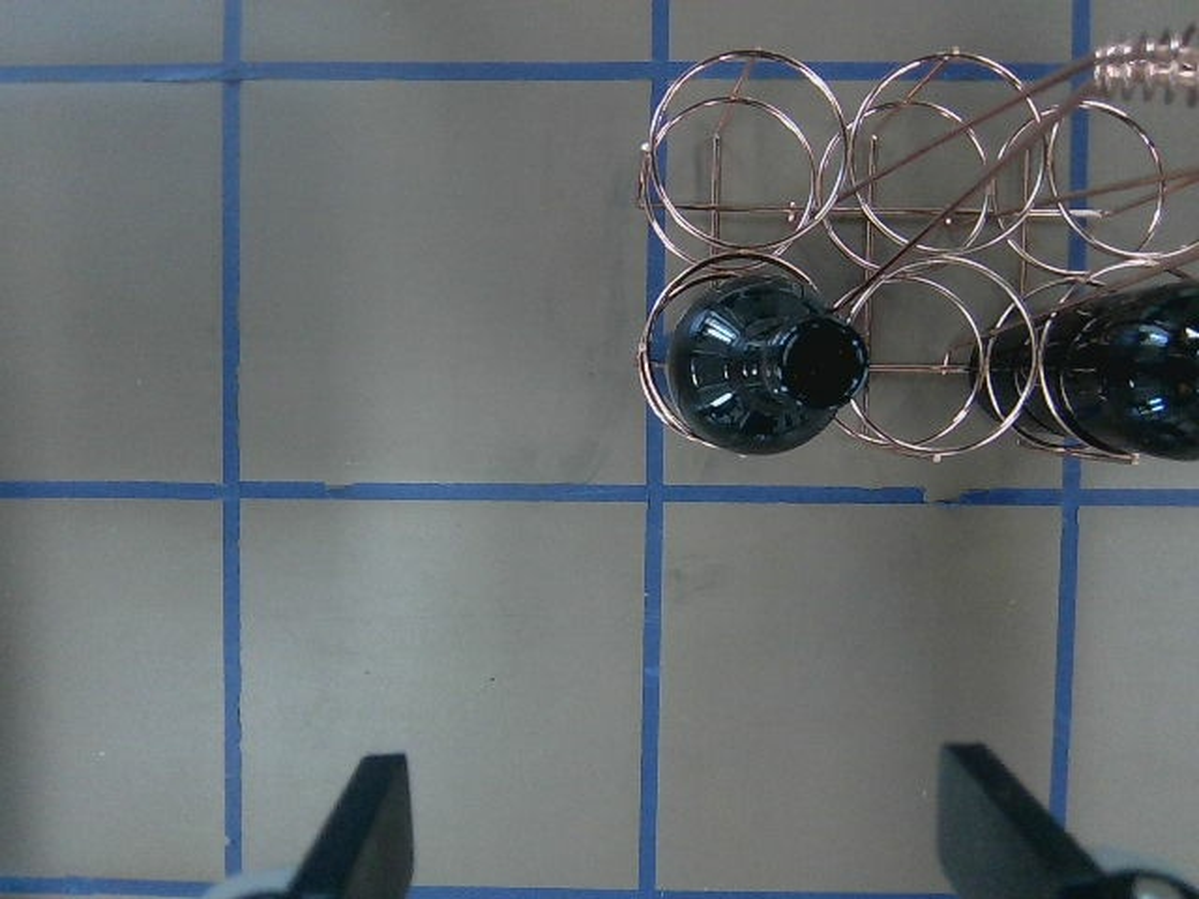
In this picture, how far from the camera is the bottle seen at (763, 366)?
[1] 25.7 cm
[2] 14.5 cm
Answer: 1
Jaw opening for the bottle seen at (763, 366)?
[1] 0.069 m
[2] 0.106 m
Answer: 1
